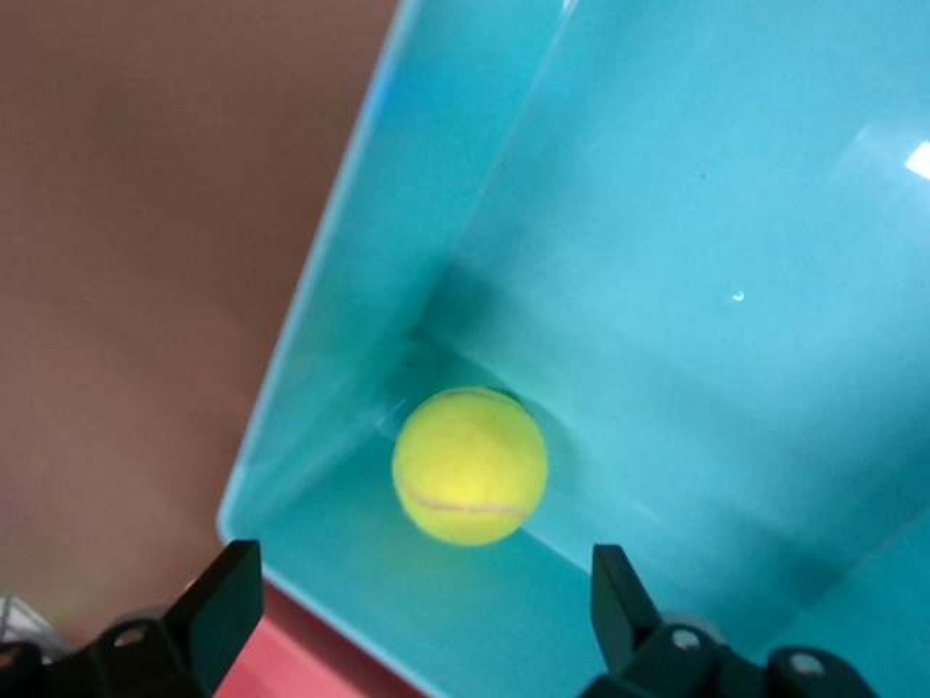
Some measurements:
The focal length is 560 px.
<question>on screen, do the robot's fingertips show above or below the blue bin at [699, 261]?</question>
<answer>The robot's fingertips appear below the blue bin at [699, 261] in the shot.</answer>
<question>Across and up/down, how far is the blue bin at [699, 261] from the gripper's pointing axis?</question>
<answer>The alignment correction needed for the blue bin at [699, 261] in the gripper's own frame is 5 inches to the right and 4 inches up.</answer>
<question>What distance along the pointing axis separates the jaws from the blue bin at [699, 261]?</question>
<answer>4 inches along the approach axis.</answer>
